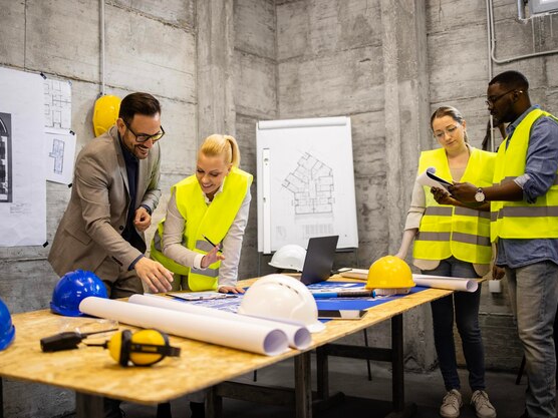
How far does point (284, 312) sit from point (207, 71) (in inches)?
131

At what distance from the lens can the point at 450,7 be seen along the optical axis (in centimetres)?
504

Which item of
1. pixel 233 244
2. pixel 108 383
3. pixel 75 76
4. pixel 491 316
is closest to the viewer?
pixel 108 383

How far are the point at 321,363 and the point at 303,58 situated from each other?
3.19 metres

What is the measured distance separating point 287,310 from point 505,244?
1584 mm

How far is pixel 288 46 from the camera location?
5.86 metres

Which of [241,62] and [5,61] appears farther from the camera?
[241,62]

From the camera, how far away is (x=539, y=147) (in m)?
2.95

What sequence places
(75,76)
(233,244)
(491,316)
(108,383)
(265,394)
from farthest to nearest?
1. (491,316)
2. (75,76)
3. (233,244)
4. (265,394)
5. (108,383)

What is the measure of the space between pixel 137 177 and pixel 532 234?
2.08 meters

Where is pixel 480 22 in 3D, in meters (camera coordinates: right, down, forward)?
(1.70, -1.58, 4.89)

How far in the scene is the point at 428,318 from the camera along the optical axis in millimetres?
4886

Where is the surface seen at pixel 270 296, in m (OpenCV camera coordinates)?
(-0.03, 0.31, 2.03)

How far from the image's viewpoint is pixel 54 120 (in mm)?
3729

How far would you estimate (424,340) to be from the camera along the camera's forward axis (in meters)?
4.83

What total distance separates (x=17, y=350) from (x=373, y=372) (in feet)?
12.0

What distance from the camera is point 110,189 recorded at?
2.88 meters

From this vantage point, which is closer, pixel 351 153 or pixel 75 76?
pixel 75 76

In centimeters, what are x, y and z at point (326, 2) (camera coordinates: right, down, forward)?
(47, -203, 565)

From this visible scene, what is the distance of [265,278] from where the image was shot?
84.7 inches

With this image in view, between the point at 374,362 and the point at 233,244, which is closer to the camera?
the point at 233,244

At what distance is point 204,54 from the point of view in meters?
4.91

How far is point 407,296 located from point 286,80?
3513 millimetres
